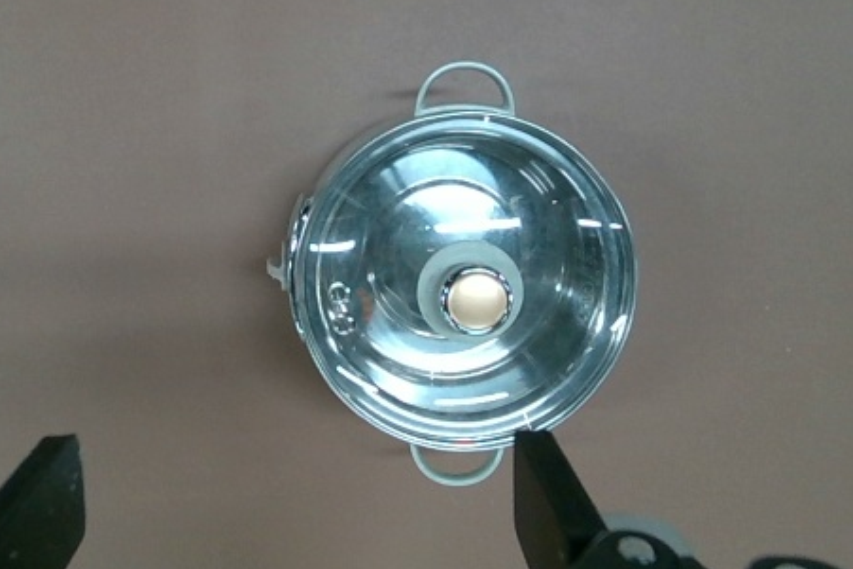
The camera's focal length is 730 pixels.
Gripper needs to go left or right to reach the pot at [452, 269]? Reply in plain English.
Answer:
Relative to my fingers, the pot at [452, 269] is on my right.
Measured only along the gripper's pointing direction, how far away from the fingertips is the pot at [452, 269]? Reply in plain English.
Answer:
The approach-axis offset between the TCP and the pot at [452, 269] is 304 millimetres.
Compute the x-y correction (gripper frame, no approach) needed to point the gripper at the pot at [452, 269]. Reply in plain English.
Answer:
To center the pot at [452, 269] on the tool axis, the gripper moves 82 millimetres right and 34 millimetres down.
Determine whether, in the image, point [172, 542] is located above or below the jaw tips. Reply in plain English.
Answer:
Point [172, 542] appears below the jaw tips in the image.
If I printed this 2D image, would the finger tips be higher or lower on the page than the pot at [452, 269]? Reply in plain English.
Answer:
In the 2D image, the finger tips appear lower than the pot at [452, 269].
